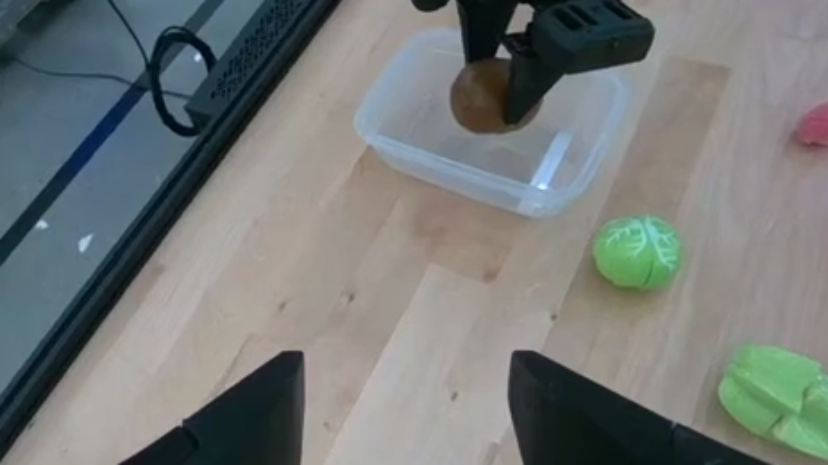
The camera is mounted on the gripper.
Euclidean distance, fingertips → the light green leafy vegetable at (780, 397)? Roughly is fine.
That's about 281 millimetres.
Where does the brown kiwi at (480, 90) lie vertically with respect to the gripper's line of approach, according to the wrist camera? Roughly is fine.
Nudge it 43 millimetres up.
How far in front of the tool tip does the brown kiwi at (480, 90) sit along the gripper's axis, ignoring sideways offset? Roughly is fine.
Roughly 308 millimetres.
Is the brown kiwi at (480, 90) left or right of the robot hand?
Right for the brown kiwi at (480, 90).
